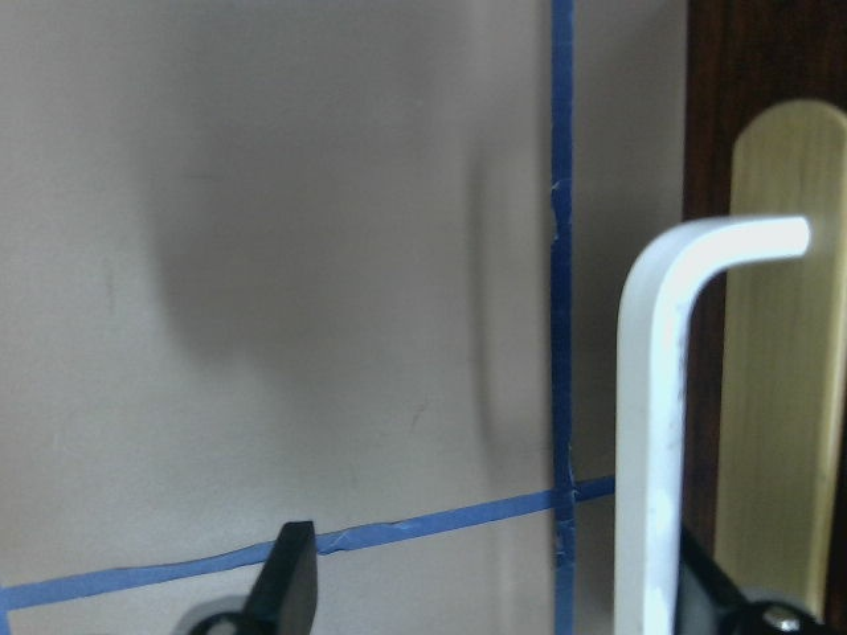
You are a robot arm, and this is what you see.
(1) What does the arm have to do, in the gripper's frame, to bring its fingertips to the pale handle at (651, 438)? Tell me briefly.
Solution: About 4 centimetres to the right, 3 centimetres up and 1 centimetre back.
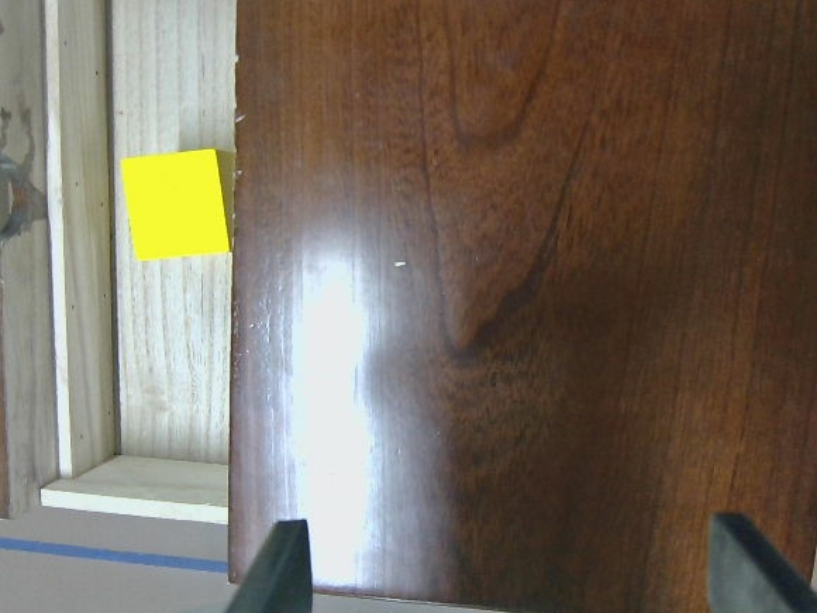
(2) What does the arm have to do, in the gripper's frame, to bring its fingertips to the block at (176, 203)? Tell me briefly.
Solution: About 15 centimetres to the left, 8 centimetres up and 17 centimetres forward.
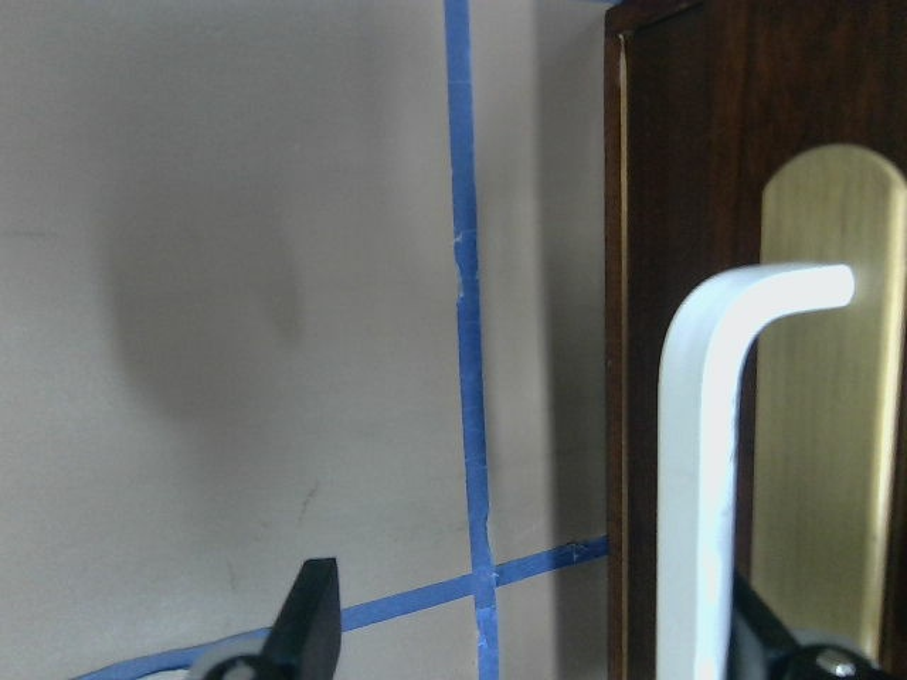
(3) What does the arm have to do, in the gripper's frame, to bring its fingertips to the silver handle at (700, 466)? Tell me briefly.
Solution: About 4 centimetres to the right, 4 centimetres up and 3 centimetres back.
